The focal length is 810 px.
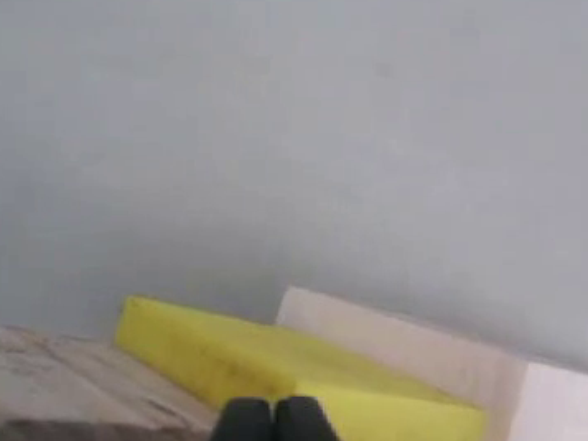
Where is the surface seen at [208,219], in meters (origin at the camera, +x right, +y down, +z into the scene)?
(-0.041, 0.000, 0.388)

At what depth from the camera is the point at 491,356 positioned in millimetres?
180

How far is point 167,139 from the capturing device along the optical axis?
1.405ft

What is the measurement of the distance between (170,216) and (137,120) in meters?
0.073

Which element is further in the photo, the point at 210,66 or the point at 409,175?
the point at 210,66

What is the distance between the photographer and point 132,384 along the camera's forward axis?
0.146 metres

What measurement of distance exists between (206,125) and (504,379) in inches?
10.26

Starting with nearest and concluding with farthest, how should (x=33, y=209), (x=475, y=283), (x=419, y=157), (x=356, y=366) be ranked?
(x=356, y=366), (x=475, y=283), (x=419, y=157), (x=33, y=209)

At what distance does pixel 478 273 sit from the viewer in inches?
11.04

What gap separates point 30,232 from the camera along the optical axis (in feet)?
1.681

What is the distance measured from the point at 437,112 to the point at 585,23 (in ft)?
0.195

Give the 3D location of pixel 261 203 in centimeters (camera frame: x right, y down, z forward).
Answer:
(-1.5, -0.8, 36.5)

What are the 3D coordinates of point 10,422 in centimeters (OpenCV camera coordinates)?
(-3.9, 2.7, 10.9)

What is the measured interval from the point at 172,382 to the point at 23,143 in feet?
1.414

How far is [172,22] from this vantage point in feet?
1.477

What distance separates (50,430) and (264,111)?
278mm

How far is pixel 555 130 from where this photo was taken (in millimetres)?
273

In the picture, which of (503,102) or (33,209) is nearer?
(503,102)

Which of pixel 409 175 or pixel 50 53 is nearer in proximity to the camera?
pixel 409 175

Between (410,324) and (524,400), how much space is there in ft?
0.113

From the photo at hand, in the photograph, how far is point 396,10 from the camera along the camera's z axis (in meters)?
0.335

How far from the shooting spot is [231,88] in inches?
15.74

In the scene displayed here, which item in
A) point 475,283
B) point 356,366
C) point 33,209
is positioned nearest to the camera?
point 356,366
